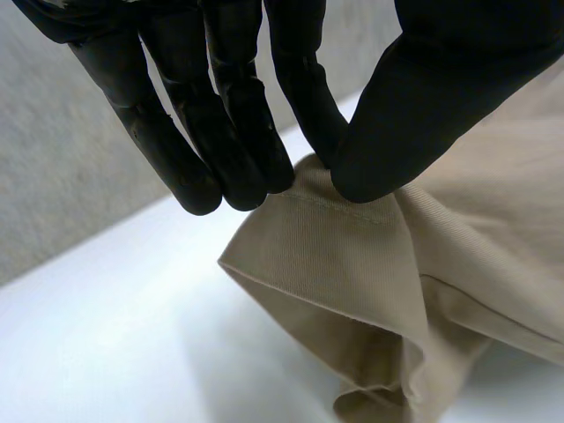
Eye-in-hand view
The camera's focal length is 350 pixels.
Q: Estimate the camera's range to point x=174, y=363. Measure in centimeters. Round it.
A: roughly 33 cm
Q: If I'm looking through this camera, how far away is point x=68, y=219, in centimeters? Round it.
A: roughly 58 cm
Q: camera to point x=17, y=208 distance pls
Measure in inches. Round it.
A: roughly 21 in
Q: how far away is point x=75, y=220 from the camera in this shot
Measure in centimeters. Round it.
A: roughly 59 cm
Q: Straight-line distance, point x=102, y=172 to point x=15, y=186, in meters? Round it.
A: roughly 0.12 m
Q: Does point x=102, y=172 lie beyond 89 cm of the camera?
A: no
